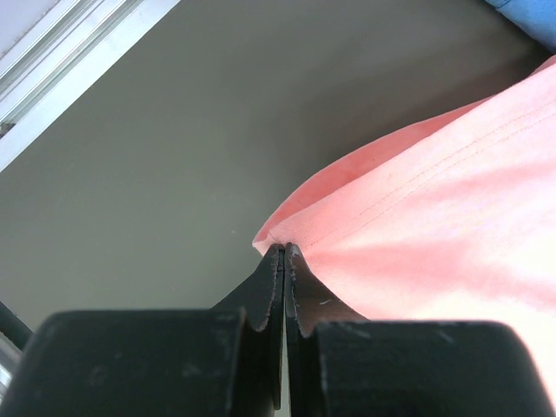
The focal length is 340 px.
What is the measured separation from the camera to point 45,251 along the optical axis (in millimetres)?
243

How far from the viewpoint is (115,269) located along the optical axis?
9.63 inches

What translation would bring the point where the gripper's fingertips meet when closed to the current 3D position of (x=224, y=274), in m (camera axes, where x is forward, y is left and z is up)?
(0.096, 0.043, -0.028)

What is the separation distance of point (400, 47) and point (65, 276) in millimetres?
283

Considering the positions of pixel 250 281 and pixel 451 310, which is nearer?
pixel 250 281

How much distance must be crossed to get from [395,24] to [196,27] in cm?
12.8

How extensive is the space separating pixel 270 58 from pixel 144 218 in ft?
0.455

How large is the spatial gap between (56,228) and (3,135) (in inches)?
2.80

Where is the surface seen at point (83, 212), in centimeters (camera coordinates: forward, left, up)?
(23.8, 14.0, -0.2)

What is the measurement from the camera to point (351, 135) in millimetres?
228

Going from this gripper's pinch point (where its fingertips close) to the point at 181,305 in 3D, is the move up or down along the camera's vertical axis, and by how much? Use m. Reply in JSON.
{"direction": "down", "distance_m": 0.052}

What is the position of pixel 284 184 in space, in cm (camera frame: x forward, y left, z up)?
(23.4, -0.1, 1.7)

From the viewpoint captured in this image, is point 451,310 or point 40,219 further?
point 40,219

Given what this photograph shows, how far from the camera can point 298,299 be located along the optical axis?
88 millimetres

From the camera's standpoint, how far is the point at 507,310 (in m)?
0.211

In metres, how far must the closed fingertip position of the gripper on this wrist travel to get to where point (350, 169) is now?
0.057

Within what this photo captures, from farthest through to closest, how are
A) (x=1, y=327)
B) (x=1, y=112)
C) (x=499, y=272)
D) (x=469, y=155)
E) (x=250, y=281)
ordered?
(x=1, y=327) → (x=1, y=112) → (x=499, y=272) → (x=469, y=155) → (x=250, y=281)

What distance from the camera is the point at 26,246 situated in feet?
0.794

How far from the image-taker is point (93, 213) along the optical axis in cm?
23.8

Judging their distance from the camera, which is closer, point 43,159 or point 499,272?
point 499,272

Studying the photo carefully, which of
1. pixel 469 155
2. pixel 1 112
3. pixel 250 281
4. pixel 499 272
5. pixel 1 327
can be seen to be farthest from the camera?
pixel 1 327

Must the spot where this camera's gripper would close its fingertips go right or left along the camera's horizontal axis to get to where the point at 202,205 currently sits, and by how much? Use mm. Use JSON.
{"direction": "left", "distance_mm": 56}

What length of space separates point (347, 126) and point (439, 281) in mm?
114

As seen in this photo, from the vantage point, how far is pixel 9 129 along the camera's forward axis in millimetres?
230

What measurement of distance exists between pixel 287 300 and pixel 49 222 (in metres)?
0.225

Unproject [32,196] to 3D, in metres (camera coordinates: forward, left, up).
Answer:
(0.236, 0.176, 0.009)

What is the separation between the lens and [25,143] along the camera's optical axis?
230 millimetres
